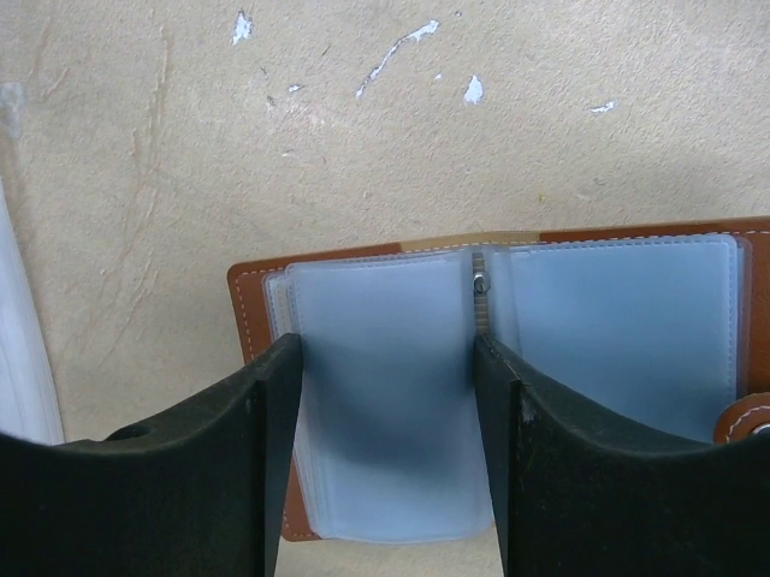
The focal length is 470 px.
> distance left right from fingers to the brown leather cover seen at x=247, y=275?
Looks like 5cm left.
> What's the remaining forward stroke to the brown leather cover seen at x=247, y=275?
Approx. 2cm.
